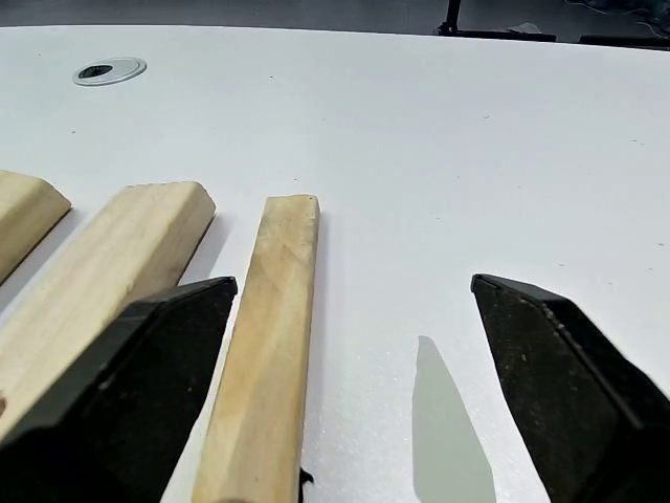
I need to know which is nearer the camera, point (63,198) or the crossbar at pixel (261,346). Reply in plain English.
Answer: The crossbar at pixel (261,346) is the nearer one.
I need to know which is nearer the camera, point (36,391) or point (539,205). Reply in plain English.
Answer: Point (36,391) is the nearer one.
I need to know which is nearer the camera, point (181,235) or point (576,176). Reply in plain English.
Answer: Point (181,235) is the nearer one.
I need to know which is nearer the camera, point (232,398) or point (424,204). Reply in plain English.
Answer: Point (232,398) is the nearer one.
Between point (232,398) and the crossbar at pixel (261,346), how far is it in metres? Reply in plain English.
Answer: Estimated: 0.018 metres.
Between point (63,198) and point (576,176), what's the distance in metres? Reply in plain English.
Answer: I'd say 0.277 metres.
Any idea how far point (181,235) is from point (36,391) in metres? Reply in plain English.
Answer: It's about 0.071 metres.
Point (424,204) from point (539,205), distance in metres? Reply in plain English.
Answer: Just about 0.060 metres.
